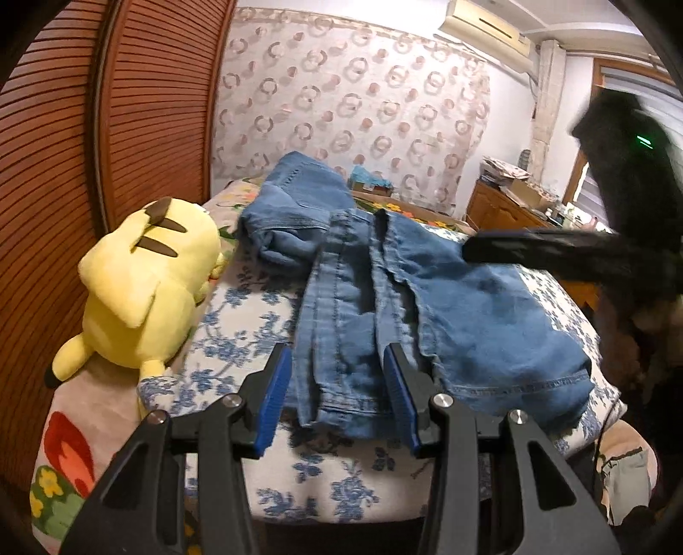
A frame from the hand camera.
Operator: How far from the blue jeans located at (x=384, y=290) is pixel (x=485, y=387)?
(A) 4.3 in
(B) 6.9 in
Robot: A
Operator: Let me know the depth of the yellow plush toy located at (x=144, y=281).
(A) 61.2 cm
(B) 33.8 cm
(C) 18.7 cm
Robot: B
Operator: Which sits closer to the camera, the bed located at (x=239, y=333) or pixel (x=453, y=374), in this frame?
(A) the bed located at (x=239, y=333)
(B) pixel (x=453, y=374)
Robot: B
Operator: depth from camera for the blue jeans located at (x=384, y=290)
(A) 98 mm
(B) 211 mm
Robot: B
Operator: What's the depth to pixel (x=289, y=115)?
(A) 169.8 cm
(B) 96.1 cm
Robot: A
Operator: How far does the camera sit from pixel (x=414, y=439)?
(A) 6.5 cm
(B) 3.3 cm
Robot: A
